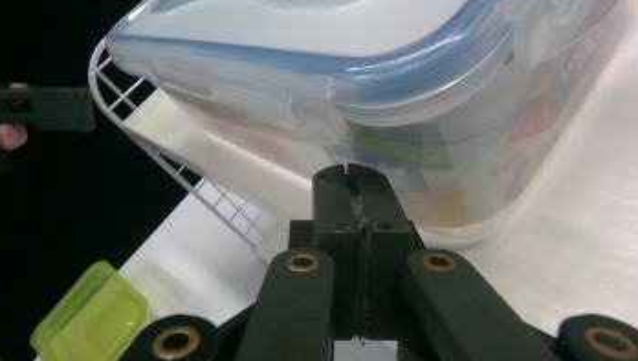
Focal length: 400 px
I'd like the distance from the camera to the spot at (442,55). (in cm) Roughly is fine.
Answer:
Close to 8cm.
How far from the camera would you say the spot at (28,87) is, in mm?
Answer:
It's about 228mm away.
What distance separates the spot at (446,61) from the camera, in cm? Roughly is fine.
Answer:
8cm.
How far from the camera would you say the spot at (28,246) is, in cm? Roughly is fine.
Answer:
97cm.
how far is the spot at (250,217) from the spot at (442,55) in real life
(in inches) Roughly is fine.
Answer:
Approximately 17in.
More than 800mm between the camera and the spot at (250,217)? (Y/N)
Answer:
N.
